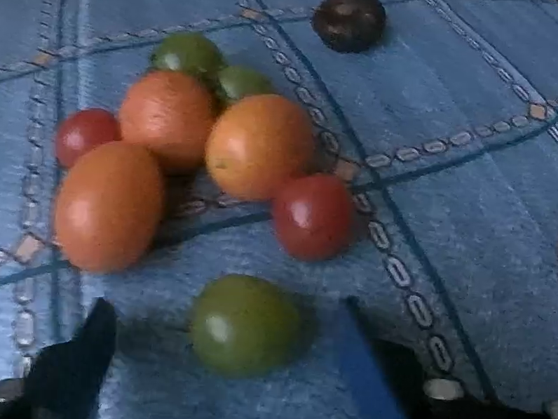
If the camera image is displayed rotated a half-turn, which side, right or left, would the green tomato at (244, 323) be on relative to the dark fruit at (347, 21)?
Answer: right
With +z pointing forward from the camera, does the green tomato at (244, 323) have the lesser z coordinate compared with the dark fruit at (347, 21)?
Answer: yes
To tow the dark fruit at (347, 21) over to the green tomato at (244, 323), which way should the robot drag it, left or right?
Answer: left
